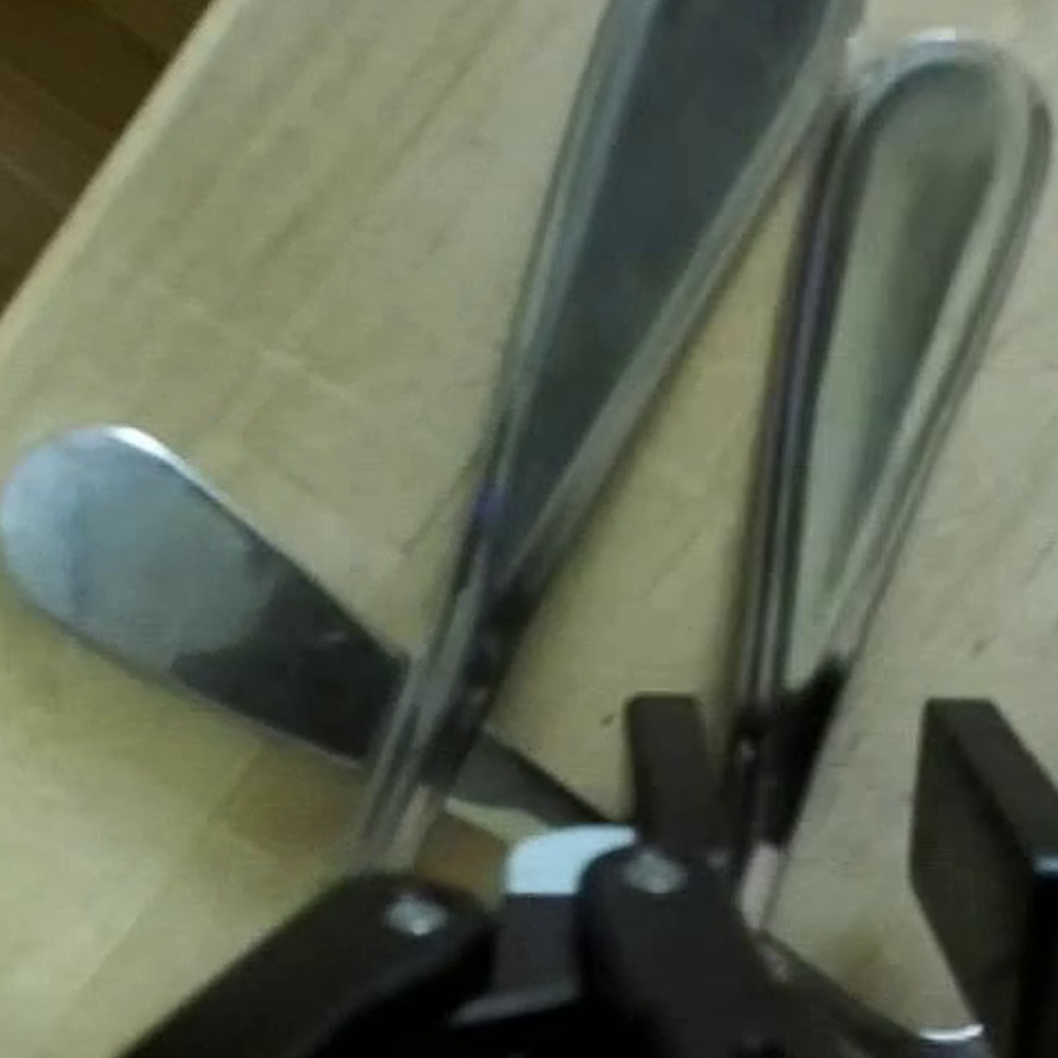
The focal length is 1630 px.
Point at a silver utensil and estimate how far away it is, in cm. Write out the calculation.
Location: (932, 161)
Opposite edges: (728, 761), (976, 43)
Apparent size = sqrt((976 - 728)^2 + (761 - 43)^2) = 760 px
Actual size ≈ 7.6 cm
Distance from the camera = focal length * actual size / apparent size = 1630 * 7.6 / 760 = 16.3 cm
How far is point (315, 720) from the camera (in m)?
0.17
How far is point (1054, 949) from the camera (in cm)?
13.5
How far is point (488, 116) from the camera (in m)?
0.15
